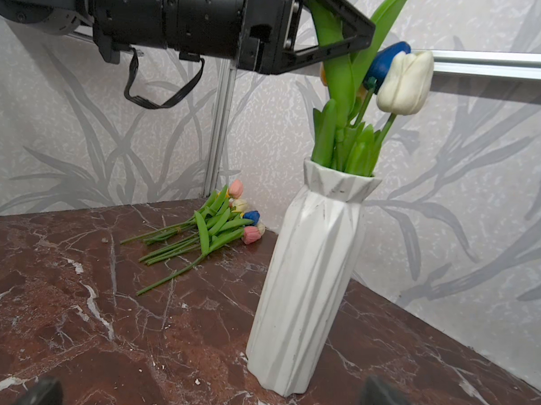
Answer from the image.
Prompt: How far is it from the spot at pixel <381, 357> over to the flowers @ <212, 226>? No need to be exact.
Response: 15 inches

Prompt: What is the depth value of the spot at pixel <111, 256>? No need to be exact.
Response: Its depth is about 19 inches.

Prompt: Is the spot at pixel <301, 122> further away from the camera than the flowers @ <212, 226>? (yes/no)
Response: Yes.

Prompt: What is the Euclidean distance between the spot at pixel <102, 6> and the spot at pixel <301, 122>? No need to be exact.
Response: Roughly 23 inches in a straight line.

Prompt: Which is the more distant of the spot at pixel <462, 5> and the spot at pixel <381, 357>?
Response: The spot at pixel <462, 5> is the farther one.

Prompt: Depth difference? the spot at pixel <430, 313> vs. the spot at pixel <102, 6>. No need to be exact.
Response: The spot at pixel <430, 313> is farther by 16 inches.

